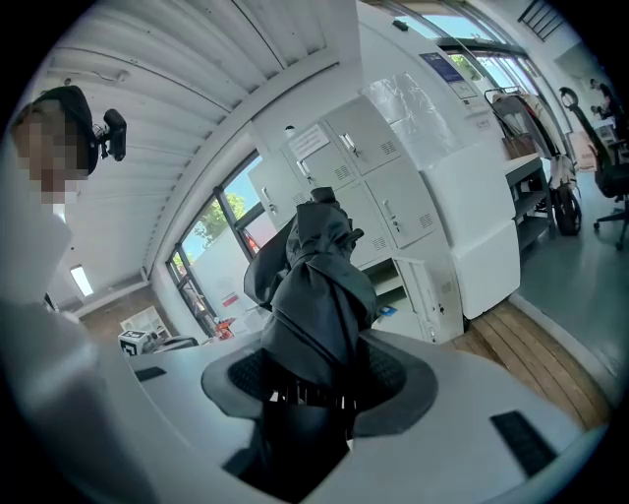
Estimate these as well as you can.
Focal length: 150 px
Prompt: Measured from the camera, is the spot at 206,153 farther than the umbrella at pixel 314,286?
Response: Yes

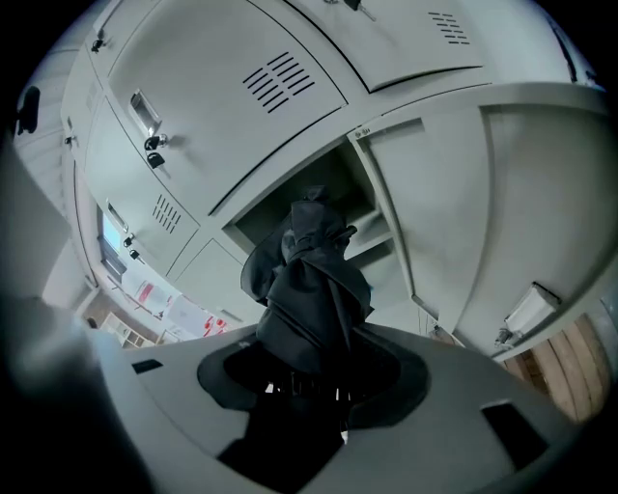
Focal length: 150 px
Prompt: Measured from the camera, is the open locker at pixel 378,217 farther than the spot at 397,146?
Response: Yes

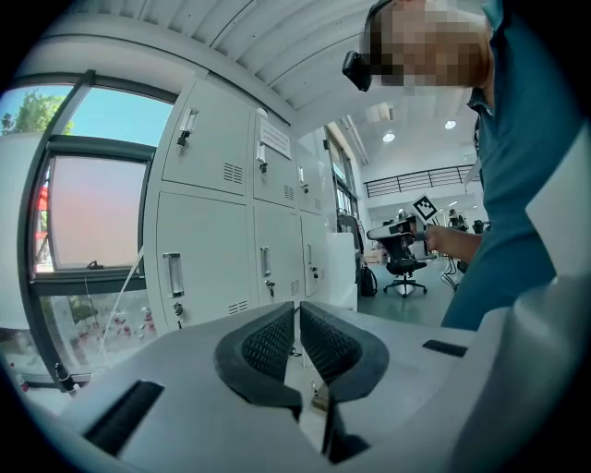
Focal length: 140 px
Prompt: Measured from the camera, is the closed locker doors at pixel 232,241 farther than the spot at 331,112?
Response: No

